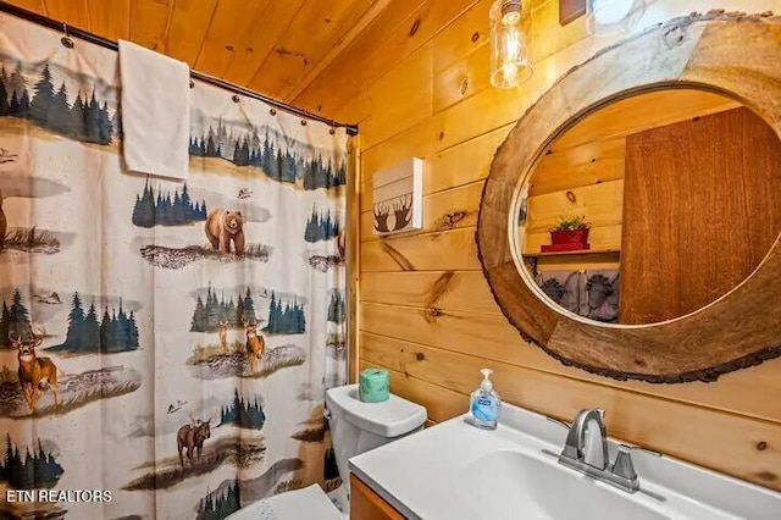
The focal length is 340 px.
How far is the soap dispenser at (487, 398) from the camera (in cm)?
91.3
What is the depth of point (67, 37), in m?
0.963
